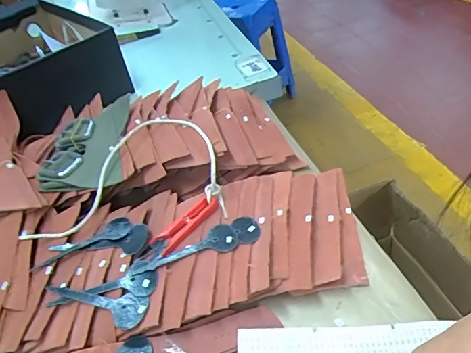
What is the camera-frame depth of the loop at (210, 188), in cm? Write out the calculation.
Opposite edges: (18, 239), (227, 213)
True size across the line of sight ≈ 24.9 cm
Size in the image = √((227 - 18)² + (239 - 213)²) = 211 px
Focal length ≈ 430 px
Distance = focal length × true size / size in the image = 430 × 24.9 / 211 = 50.7 cm
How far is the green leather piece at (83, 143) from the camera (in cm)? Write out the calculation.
Opposite edges: (120, 96), (120, 182)
True size across the line of sight ≈ 10.9 cm
Size in the image = 182 - 96 = 86 px
Distance = focal length × true size / size in the image = 430 × 10.9 / 86 = 54.5 cm
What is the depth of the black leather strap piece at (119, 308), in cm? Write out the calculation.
Opposite edges: (47, 289), (149, 298)
True size across the line of sight ≈ 9.6 cm
Size in the image = √((149 - 47)² + (298 - 289)²) = 102 px
Distance = focal length × true size / size in the image = 430 × 9.6 / 102 = 40.5 cm
